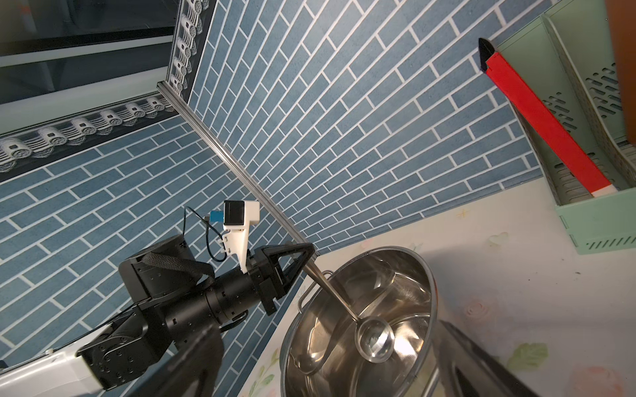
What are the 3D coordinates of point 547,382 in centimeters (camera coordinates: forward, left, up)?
(26.8, -27.3, -19.9)

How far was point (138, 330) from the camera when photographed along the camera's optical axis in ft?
0.843

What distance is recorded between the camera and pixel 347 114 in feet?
2.149

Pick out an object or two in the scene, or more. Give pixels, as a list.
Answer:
- spoon (374, 338)

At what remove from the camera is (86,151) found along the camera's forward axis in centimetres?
69.3

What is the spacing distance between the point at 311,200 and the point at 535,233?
2.210ft

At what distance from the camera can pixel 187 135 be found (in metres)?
0.910

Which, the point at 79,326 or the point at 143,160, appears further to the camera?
the point at 143,160

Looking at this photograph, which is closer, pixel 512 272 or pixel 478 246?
pixel 512 272

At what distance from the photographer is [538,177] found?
530mm

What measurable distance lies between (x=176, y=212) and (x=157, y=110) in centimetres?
38.3

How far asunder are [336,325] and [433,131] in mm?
501

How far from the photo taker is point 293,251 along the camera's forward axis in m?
0.332

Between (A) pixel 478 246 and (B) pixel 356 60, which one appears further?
(B) pixel 356 60

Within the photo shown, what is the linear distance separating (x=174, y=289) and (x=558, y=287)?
532 mm

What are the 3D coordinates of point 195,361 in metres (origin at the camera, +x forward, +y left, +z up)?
(0.077, 0.043, -0.050)

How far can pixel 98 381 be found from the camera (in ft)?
0.832

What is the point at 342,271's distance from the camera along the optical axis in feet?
1.511
